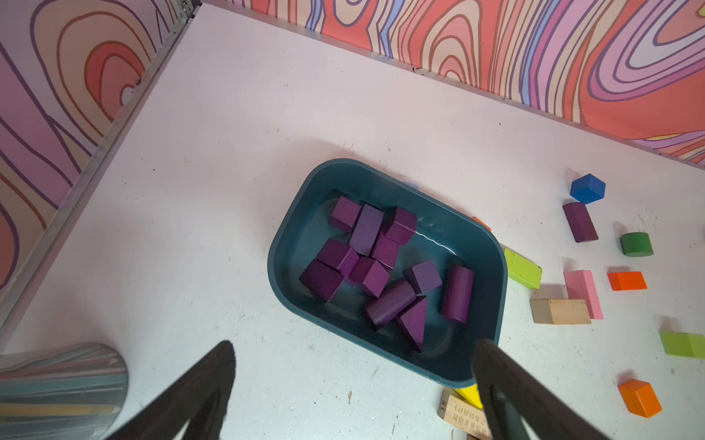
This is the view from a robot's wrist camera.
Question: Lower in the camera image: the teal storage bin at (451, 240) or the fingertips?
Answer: The fingertips.

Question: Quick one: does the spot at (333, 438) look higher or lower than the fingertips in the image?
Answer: Lower.

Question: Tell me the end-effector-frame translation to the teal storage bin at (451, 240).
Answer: 129 millimetres to the right, 86 millimetres down, 213 millimetres forward.

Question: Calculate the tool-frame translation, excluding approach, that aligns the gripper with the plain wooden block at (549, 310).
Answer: 248 millimetres to the right, 154 millimetres down.

